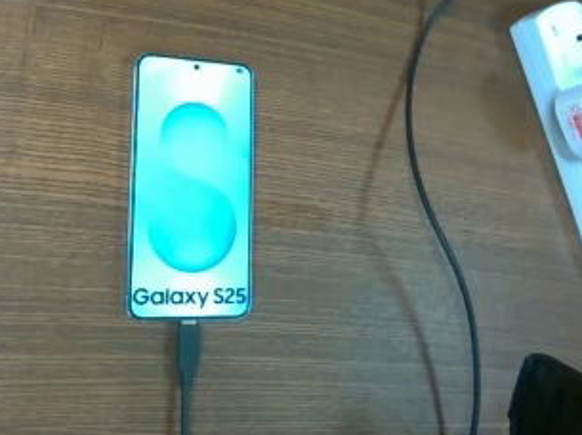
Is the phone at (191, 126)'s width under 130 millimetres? yes
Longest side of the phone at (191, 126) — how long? 144 millimetres
